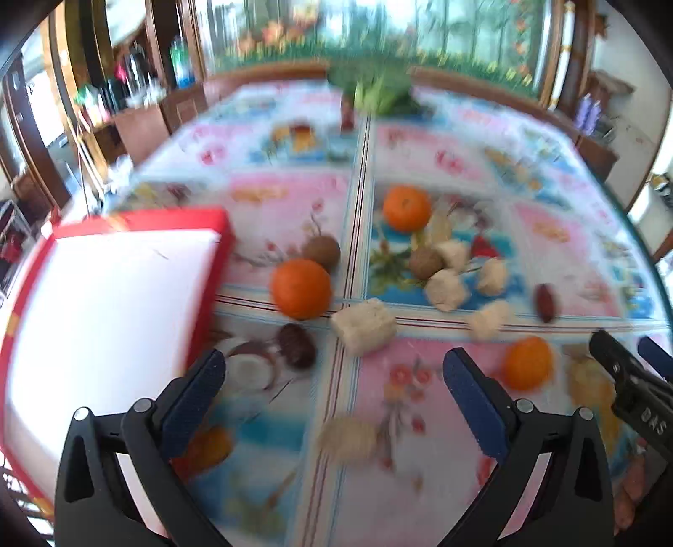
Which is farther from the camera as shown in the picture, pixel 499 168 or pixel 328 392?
pixel 499 168

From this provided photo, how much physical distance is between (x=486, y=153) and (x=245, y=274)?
34.4cm

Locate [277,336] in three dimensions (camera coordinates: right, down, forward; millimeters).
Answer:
(-29, 31, 131)

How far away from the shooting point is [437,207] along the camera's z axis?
0.686ft

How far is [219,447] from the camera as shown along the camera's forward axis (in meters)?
0.104

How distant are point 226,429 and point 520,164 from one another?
0.446 meters

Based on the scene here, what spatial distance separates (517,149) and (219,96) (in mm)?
1318

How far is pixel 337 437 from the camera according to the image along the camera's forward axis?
0.364 feet

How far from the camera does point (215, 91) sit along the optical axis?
0.956 metres

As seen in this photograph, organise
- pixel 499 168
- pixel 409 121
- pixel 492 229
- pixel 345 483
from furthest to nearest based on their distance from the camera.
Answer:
pixel 409 121, pixel 499 168, pixel 492 229, pixel 345 483

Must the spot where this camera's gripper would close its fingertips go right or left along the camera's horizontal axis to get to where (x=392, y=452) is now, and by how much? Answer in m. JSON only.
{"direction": "right", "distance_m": 0.030}

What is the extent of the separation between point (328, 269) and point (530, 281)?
0.162 metres

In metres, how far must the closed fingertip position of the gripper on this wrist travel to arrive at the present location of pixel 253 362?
0.046

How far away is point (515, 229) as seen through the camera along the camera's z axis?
0.197 meters

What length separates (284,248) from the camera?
0.596ft

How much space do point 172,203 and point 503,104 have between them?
1417mm

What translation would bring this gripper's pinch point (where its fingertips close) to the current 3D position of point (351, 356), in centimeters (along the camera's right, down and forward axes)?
(1.0, 0.8, 0.6)

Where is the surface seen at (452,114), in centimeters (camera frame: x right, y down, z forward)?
(21.2, -29.2, 35.9)

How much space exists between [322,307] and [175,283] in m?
0.106

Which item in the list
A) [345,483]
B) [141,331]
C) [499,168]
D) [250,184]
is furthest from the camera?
[499,168]

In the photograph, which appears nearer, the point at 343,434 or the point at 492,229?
the point at 343,434

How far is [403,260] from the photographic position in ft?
0.577

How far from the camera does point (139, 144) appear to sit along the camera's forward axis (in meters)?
1.020

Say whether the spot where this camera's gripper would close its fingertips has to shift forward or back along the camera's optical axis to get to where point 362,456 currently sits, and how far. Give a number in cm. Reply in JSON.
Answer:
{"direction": "back", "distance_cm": 2.5}

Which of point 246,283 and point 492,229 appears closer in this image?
point 246,283

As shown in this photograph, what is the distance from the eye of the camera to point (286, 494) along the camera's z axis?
9.2 centimetres

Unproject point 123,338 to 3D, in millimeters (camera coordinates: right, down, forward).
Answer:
(-142, 41, 128)
